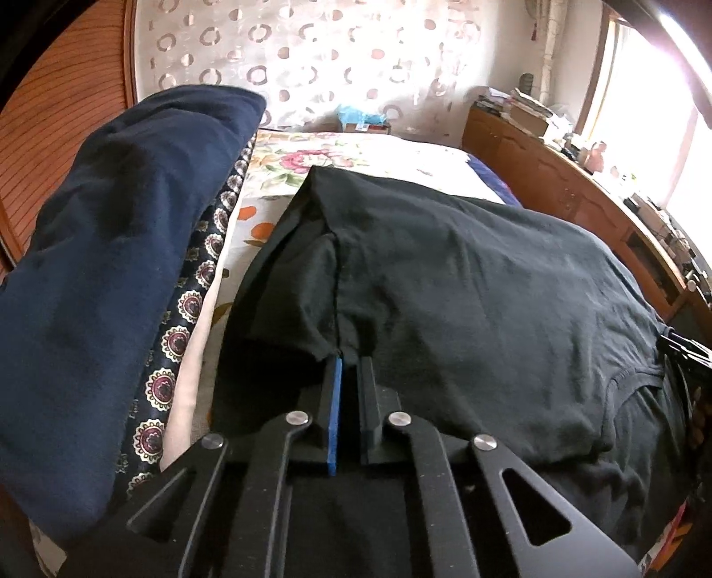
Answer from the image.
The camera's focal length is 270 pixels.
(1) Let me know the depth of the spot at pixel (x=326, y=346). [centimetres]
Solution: 12.0 cm
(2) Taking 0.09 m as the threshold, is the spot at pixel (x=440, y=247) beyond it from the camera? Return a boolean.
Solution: True
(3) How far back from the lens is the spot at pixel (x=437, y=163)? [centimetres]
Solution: 100.4 cm
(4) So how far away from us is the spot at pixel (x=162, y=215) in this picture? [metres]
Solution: 0.086 m
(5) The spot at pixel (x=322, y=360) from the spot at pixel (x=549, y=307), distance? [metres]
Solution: 0.177 m
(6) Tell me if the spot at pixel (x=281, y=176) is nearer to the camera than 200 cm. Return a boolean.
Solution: True
